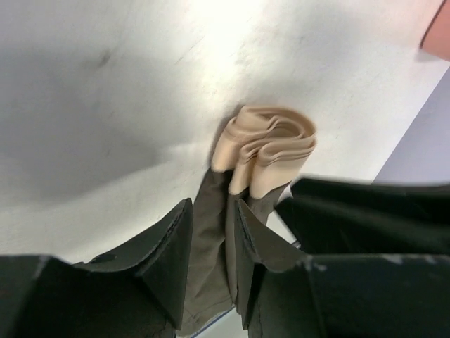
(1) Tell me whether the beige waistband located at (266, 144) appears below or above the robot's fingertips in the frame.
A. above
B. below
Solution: A. above
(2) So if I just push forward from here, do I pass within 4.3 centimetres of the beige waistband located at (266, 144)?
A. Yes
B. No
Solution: A. Yes
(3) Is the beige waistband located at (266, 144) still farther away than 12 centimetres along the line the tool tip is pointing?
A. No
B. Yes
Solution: A. No
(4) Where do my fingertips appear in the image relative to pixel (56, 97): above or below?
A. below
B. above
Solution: A. below
